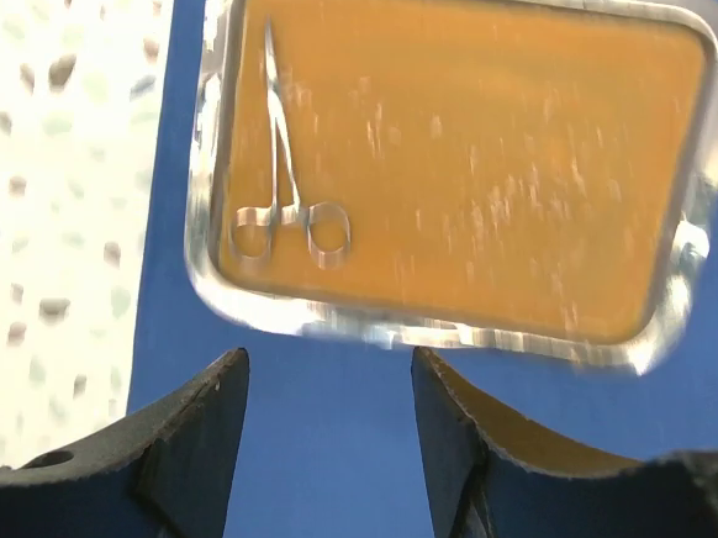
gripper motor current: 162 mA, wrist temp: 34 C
Give me the depth of the steel tray located at (x=486, y=184). Tell me briefly.
24.4 cm, roughly.
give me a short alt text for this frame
A gripper above a blue surface, facing a metal tray with a scissor-like tool in it.
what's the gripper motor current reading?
162 mA
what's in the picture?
A blurry wrist-camera view shows two dark gripper fingers over a blue surface, a shiny metal-rimmed tray with an orange-brown base holding a scissor-handled metal tool, and a speckled white surface on the left.
How far is the steel tray located at (x=486, y=184) away from pixel (x=503, y=521)? Tell me briefly.
Around 20.1 cm.
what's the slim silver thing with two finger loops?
Scissors or a surgical clamp
